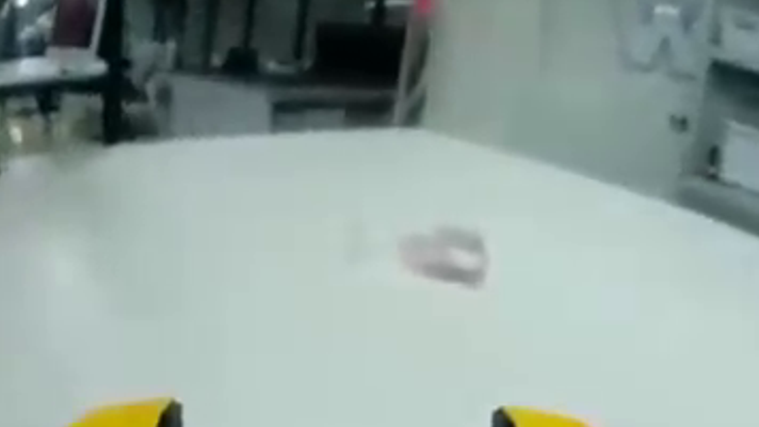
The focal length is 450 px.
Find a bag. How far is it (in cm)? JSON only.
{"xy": [444, 252], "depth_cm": 42.1}
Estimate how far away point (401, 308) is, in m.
0.33
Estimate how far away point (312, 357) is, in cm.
26.6
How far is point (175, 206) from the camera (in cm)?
49.2
